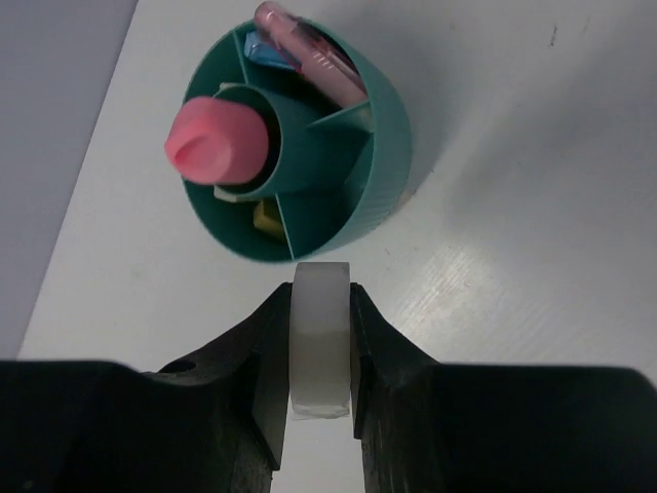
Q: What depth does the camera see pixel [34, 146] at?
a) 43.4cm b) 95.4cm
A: a
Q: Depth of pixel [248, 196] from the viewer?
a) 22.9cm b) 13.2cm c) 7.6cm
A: a
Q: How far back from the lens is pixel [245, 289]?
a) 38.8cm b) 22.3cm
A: a
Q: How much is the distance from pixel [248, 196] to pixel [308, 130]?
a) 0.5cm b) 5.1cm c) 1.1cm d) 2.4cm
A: b
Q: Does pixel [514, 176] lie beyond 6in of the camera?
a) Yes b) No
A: a
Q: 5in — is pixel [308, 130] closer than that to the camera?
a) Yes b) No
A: b
